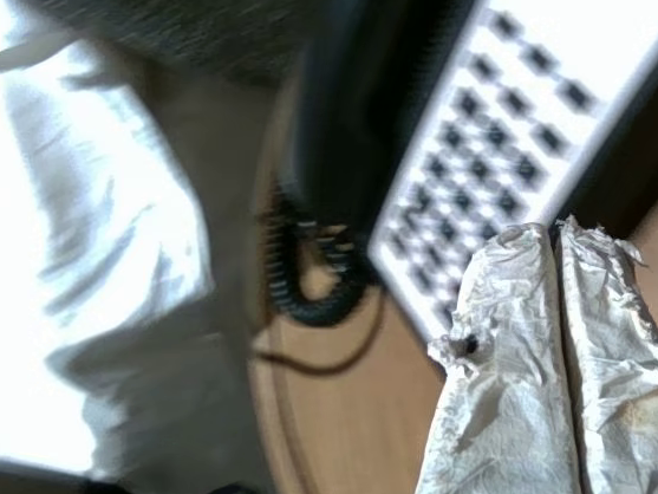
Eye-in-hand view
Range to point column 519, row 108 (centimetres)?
Relative to the camera, point column 519, row 108 sits at a depth of 26.3 centimetres.
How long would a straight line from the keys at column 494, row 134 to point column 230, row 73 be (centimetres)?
A string stretched from the keys at column 494, row 134 to point column 230, row 73 would measure 37.8 centimetres.
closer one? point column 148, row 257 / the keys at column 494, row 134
Between point column 148, row 257 and the keys at column 494, row 134, the lens is nearest to the keys at column 494, row 134.
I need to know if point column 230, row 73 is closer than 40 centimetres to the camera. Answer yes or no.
no
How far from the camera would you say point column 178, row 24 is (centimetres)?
In camera coordinates, point column 178, row 24 has a depth of 58.3 centimetres.
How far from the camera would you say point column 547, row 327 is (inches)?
The z-distance from the camera to point column 547, row 327 is 3.6 inches.
